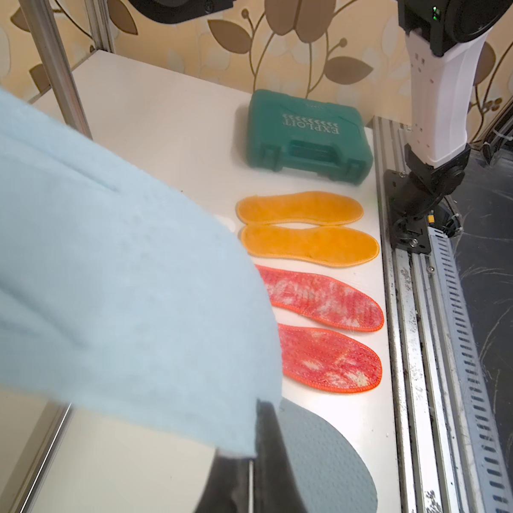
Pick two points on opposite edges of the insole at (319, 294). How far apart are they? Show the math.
Physical size ≈ 6.8 cm
Edges: (311, 318), (326, 276)
Size in pixels = √((326 - 311)² + (318 - 276)²) = 45 px
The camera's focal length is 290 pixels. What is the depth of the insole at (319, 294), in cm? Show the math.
Distance from the camera = focal length × physical size / size in pixels = 290 × 6.8 / 45 = 43.8 cm
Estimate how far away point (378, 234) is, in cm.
51.5
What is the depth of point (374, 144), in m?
0.675
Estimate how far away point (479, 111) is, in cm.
68.7
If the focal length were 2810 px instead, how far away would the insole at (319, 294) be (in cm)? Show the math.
Distance from the camera = focal length × physical size / size in pixels = 2810 × 6.8 / 45 = 424.6 cm
